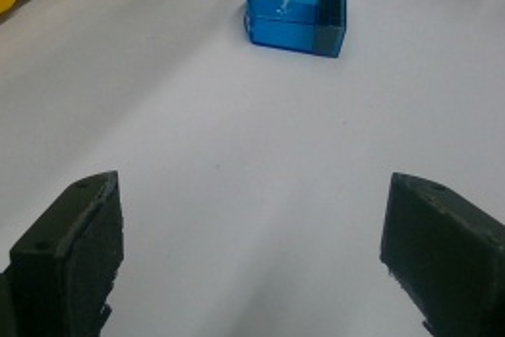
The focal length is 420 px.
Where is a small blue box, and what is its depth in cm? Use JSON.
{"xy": [297, 4], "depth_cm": 25.2}
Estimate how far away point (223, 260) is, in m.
0.180
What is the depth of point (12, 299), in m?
0.065
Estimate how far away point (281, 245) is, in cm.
18.5
